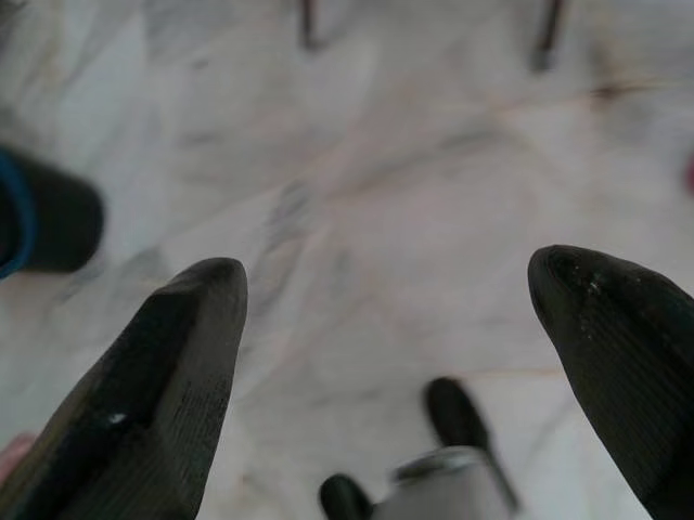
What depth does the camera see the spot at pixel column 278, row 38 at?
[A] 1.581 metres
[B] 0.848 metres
[B]
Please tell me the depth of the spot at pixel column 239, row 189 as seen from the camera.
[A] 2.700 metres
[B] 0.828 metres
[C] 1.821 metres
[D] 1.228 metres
[B]
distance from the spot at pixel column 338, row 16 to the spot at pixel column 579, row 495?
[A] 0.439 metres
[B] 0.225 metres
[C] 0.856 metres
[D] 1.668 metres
[C]
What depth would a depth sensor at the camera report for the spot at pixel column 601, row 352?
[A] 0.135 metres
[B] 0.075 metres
[B]
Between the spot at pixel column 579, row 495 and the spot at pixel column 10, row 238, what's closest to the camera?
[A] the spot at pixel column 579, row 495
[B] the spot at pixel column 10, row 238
[A]
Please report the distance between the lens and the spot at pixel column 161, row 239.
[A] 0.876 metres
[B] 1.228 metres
[A]
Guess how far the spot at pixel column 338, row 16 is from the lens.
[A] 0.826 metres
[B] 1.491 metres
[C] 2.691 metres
[A]
